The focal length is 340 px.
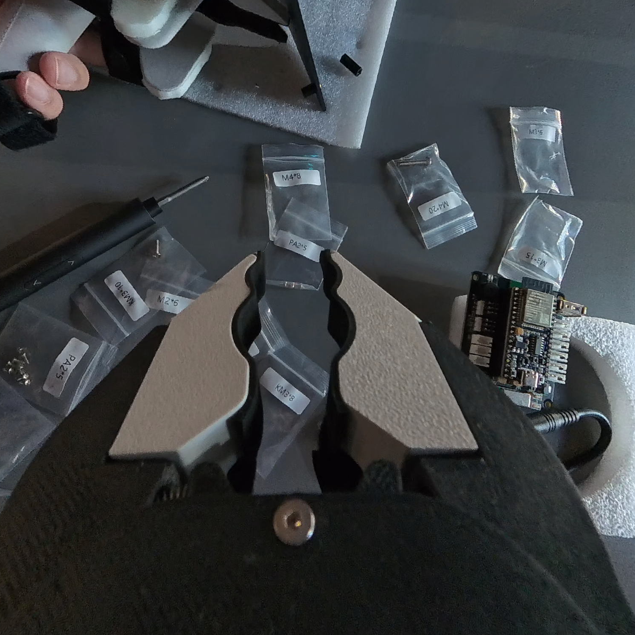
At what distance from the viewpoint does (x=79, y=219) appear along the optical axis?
183 millimetres

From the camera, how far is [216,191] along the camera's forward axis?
0.198 metres

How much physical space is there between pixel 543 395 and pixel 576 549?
169 millimetres

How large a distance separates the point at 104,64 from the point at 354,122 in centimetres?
15.3

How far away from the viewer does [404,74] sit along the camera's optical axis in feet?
0.741

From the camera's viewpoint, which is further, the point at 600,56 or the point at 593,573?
the point at 600,56

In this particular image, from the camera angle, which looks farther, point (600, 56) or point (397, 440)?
point (600, 56)

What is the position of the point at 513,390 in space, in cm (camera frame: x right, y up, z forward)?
(10.3, -3.7, 19.4)

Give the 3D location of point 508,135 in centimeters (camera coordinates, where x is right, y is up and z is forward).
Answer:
(13.2, 12.9, 23.5)

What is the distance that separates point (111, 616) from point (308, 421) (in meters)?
0.154

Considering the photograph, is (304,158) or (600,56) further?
(600,56)

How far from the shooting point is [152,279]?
7.32 inches

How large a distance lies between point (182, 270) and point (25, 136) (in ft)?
0.327

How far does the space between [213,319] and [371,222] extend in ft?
0.482

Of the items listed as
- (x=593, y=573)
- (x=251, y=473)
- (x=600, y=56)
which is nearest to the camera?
(x=593, y=573)

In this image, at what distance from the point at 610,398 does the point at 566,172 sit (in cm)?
15.0

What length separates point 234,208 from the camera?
19.9cm

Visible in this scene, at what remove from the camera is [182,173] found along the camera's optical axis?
0.640ft

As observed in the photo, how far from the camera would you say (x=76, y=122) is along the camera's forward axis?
187mm

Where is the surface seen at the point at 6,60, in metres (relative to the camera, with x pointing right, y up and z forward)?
(-0.143, 0.119, 0.138)

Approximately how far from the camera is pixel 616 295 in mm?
236

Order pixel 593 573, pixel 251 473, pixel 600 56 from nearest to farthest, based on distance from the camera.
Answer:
pixel 593 573 < pixel 251 473 < pixel 600 56

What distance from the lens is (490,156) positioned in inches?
9.09
